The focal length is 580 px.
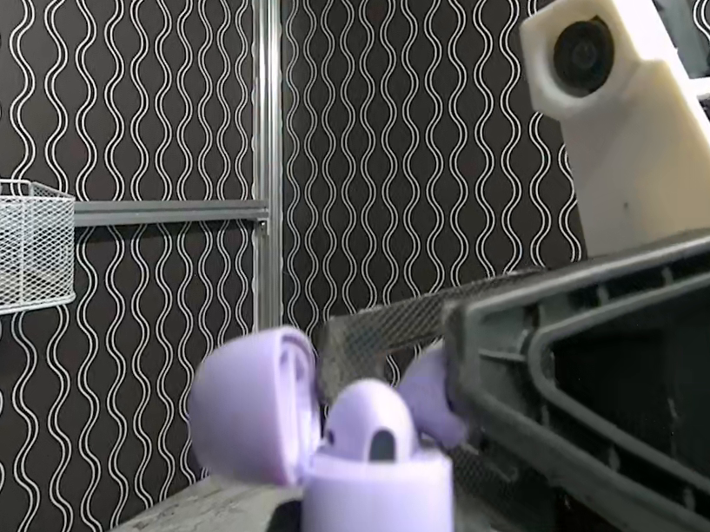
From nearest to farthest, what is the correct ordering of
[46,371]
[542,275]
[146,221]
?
[542,275]
[46,371]
[146,221]

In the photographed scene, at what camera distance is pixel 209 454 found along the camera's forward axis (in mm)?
95

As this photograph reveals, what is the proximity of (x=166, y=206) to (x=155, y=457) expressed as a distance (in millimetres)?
355

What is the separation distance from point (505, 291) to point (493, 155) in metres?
0.778

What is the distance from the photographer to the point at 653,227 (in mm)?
157

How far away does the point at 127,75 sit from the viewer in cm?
84.1

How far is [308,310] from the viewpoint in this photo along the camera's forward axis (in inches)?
41.94

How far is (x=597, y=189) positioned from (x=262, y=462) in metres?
0.127

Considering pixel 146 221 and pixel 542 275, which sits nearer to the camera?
pixel 542 275

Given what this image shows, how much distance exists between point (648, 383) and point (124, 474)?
2.899 feet

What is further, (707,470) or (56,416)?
(56,416)

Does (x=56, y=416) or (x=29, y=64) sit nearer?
(x=29, y=64)

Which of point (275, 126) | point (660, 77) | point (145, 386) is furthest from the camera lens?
point (275, 126)

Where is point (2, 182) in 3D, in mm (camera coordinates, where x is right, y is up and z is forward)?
(-417, 97, 712)

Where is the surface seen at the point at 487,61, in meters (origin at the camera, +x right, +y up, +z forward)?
(0.196, 0.285, 0.822)

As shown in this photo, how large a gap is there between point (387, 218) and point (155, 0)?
0.475 meters

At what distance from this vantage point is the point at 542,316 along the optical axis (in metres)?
0.097

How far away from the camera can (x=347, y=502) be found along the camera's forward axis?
7.5 cm

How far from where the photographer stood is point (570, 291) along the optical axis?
10.2 cm

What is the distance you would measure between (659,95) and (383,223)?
0.810m

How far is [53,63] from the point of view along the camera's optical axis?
29.63 inches

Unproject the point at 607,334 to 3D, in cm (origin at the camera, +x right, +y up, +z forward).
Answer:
(5.8, -1.4, 13.3)

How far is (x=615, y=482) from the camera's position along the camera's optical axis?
0.320ft
